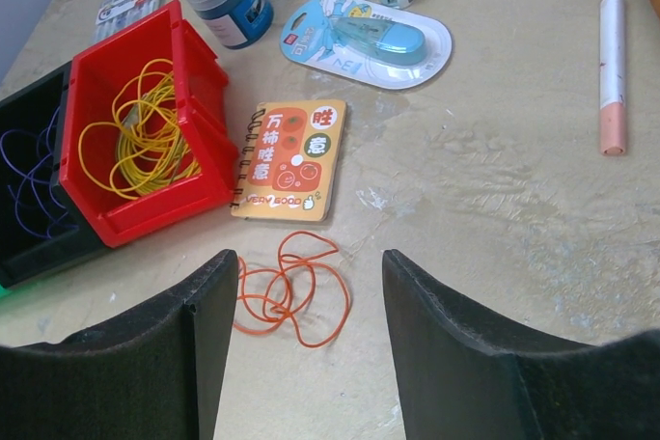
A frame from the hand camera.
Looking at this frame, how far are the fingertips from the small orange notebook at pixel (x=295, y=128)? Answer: Approximately 20.8 centimetres
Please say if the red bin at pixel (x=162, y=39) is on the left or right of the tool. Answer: Left
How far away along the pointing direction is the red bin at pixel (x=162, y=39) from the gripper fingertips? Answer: Approximately 27.8 centimetres
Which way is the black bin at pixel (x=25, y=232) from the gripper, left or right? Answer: Left
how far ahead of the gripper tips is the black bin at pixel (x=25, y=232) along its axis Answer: Approximately 15.5 centimetres
